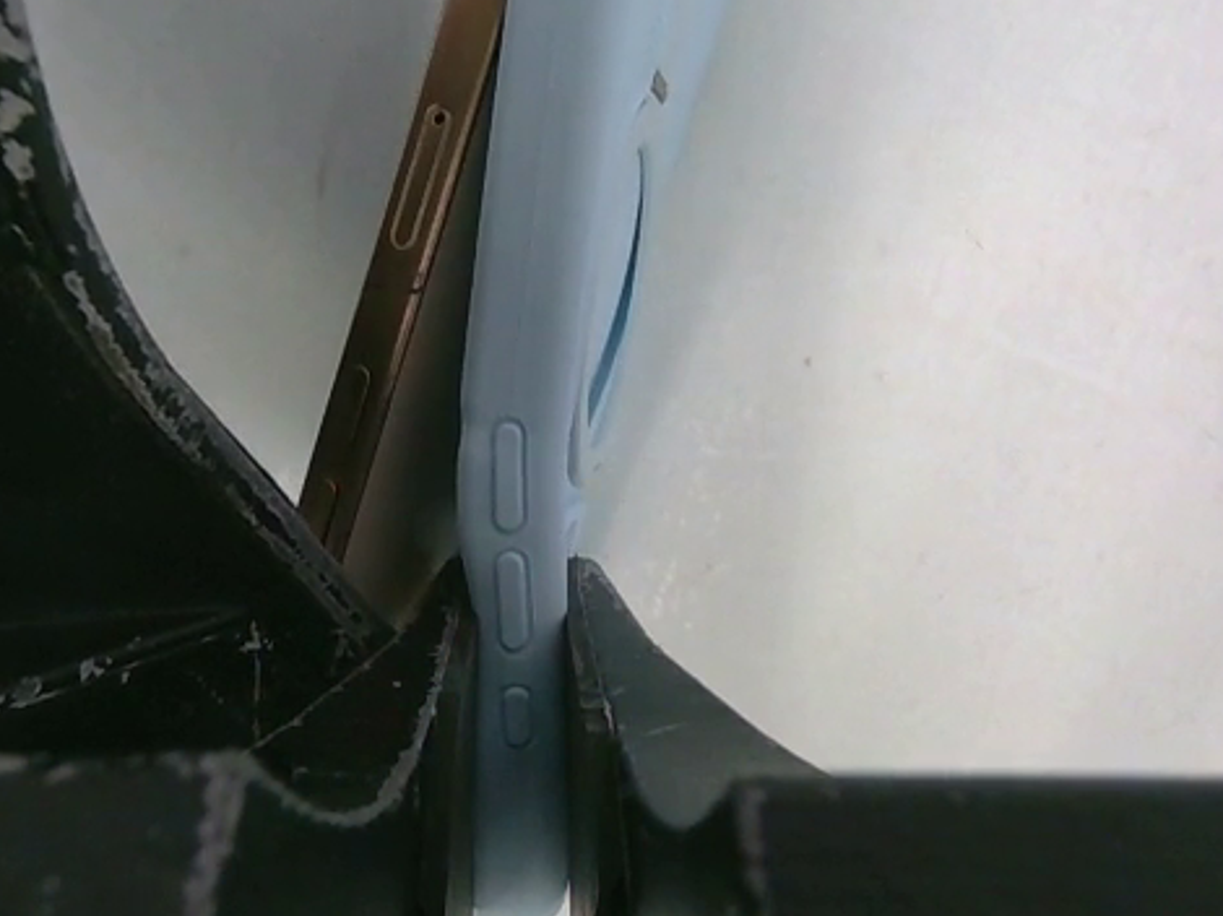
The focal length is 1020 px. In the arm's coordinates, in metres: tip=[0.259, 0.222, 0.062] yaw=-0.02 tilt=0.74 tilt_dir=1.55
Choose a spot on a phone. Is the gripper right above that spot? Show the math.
Phone: at (376, 498)
Where the gripper would land: (521, 580)
Error right in the picture: about -0.015 m
Error up in the picture: about 0.018 m
Picture right, in the arm's axes = (cos(yaw), sin(yaw)) = (cos(-0.02), sin(-0.02)) = (1.000, -0.020)
Picture up, in the arm's axes = (-sin(yaw), cos(yaw)) = (0.020, 1.000)
Move = error right * picture right + error up * picture up = -0.015 * (1.000, -0.020) + 0.018 * (0.020, 1.000) = (-0.015, 0.018) m
Target = tip + move = (0.259, 0.222) + (-0.015, 0.018) = (0.244, 0.240) m
Length of the move = sqrt((-0.015)^2 + 0.018^2) = 0.023 m
Lined up (within 0.02 m)? 0.023 >= 0.02, so no
